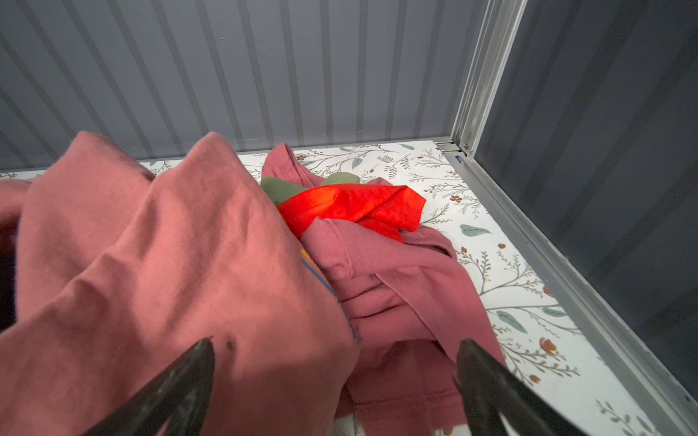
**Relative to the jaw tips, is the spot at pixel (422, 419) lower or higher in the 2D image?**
lower

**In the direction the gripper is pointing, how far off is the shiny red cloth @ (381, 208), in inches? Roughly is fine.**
5 in

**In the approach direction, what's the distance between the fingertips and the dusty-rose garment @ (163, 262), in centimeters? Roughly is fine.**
3 cm

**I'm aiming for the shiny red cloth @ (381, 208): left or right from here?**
right

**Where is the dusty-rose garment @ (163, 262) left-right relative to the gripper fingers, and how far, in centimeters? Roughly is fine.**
8 cm left

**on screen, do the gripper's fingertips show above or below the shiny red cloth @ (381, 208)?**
below

